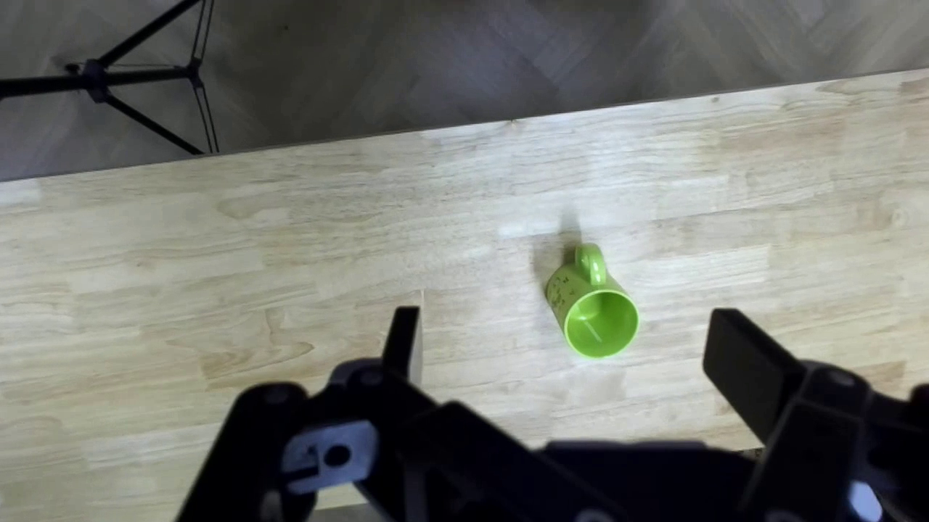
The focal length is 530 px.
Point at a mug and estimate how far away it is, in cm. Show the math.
Position in the image: (588, 328)
Edges: (565, 265), (618, 351)
Size in pixels = √((618 - 565)² + (351 - 265)²) = 101 px
True size ≈ 11.8 cm
Distance = focal length · true size / size in pixels = 530 · 11.8 / 101 = 61.9 cm
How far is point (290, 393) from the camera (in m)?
0.109
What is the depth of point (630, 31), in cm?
121.0
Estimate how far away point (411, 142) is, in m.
0.593
